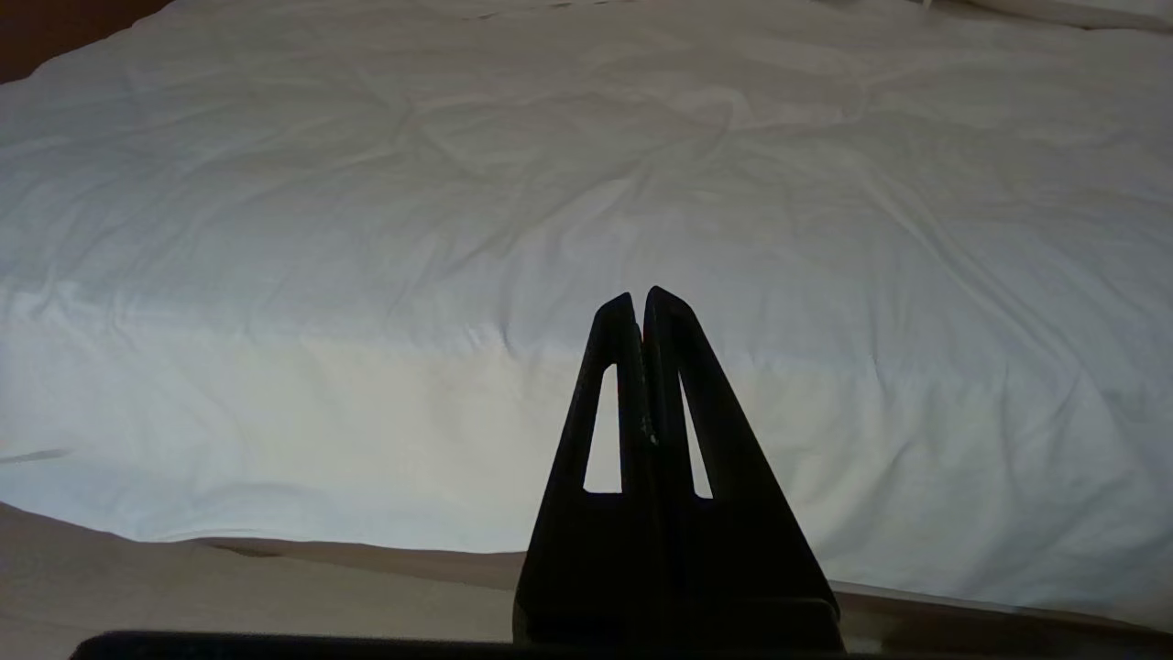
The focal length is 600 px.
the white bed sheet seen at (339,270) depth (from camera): 410mm
